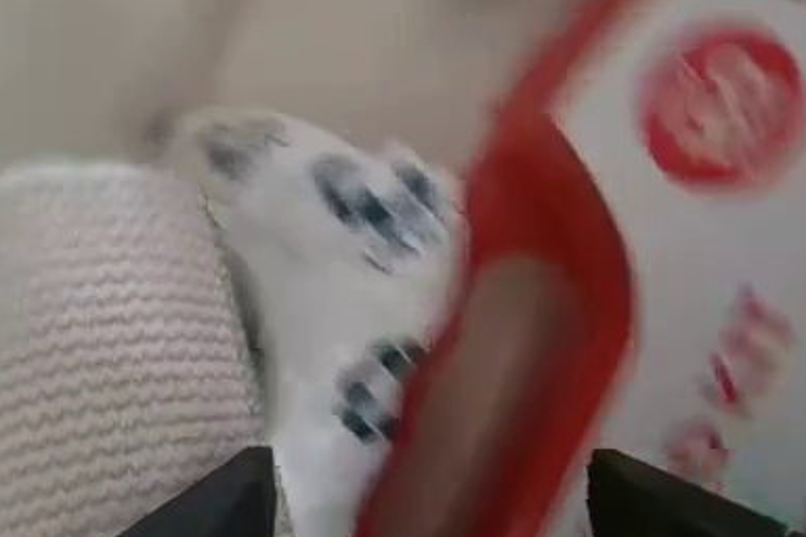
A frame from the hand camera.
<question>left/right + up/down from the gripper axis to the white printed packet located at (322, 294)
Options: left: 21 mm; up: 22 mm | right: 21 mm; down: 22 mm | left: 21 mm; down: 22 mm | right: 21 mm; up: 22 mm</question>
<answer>left: 21 mm; up: 22 mm</answer>
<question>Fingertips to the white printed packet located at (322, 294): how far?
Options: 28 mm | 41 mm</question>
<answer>41 mm</answer>
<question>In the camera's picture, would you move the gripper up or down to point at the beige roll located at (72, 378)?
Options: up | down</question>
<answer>up</answer>
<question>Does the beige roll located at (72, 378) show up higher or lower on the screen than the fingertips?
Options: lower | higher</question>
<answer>higher</answer>
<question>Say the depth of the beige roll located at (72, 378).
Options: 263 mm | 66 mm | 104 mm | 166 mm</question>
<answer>104 mm</answer>
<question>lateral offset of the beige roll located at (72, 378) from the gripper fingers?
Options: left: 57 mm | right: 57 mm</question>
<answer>left: 57 mm</answer>
